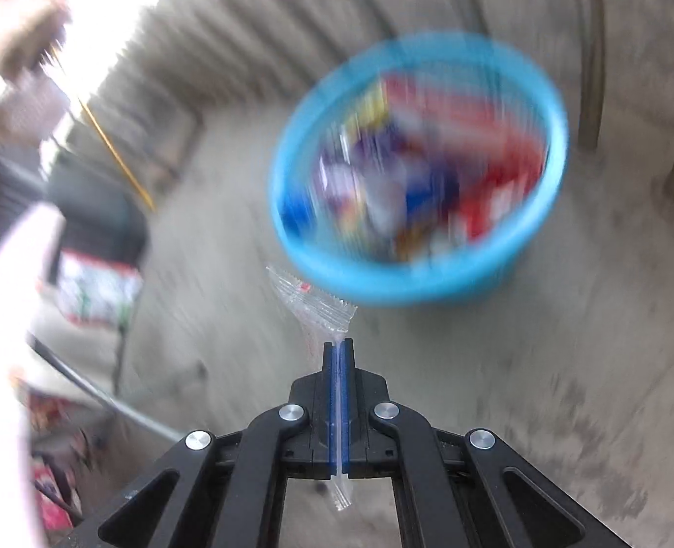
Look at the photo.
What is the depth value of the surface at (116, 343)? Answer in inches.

It's 31.9 in away.

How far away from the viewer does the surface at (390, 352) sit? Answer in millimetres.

Estimated at 411 mm.

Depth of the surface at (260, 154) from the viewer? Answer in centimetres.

Roughly 76.9 cm from the viewpoint.

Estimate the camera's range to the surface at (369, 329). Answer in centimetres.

That's 44.0 cm.

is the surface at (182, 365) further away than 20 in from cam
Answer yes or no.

Yes.

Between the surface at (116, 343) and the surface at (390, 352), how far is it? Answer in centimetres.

About 93.5 cm.

